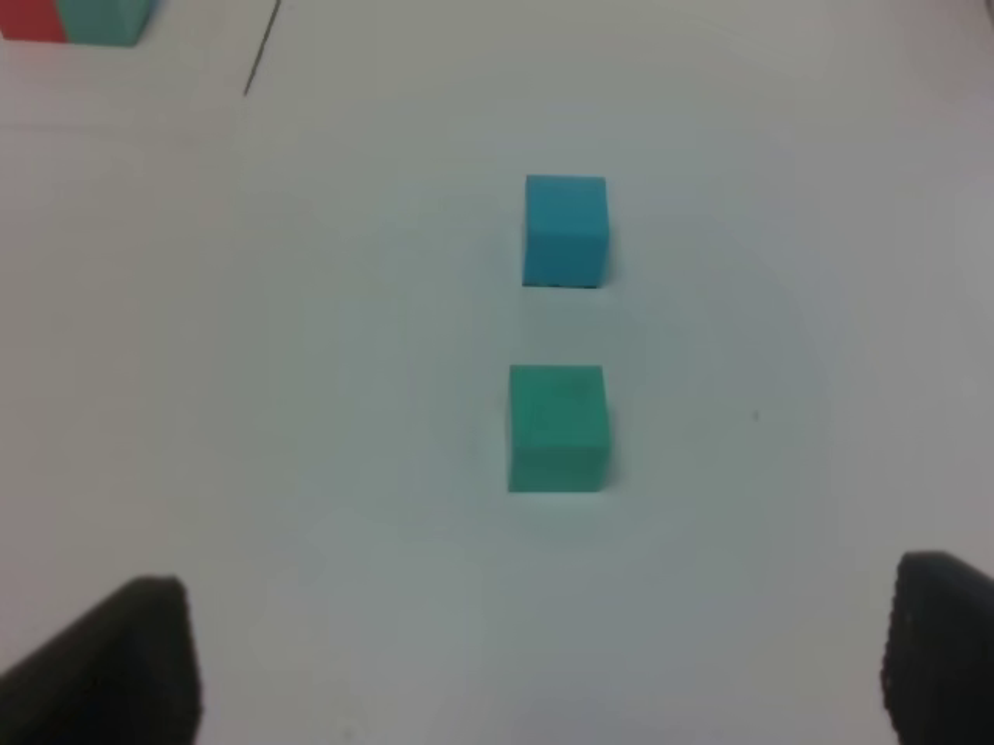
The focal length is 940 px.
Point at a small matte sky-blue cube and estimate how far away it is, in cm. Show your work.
Pixel: (567, 233)
Opposite edges: (565, 286), (569, 176)
Span in the image = √((569 − 565)² + (286 − 176)²) = 110 px
Actual span ≈ 5.3 cm
Distance = focal length × actual span ÷ span in the image = 940 × 5.3 ÷ 110 = 45.3 cm
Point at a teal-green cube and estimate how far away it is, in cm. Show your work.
Pixel: (561, 430)
Opposite edges: (559, 367), (559, 491)
Span in the image = 491 − 367 = 124 px
Actual span ≈ 5.1 cm
Distance = focal length × actual span ÷ span in the image = 940 × 5.1 ÷ 124 = 38.7 cm
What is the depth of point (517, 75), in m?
0.574
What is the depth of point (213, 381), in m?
0.420
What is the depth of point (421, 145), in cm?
52.9
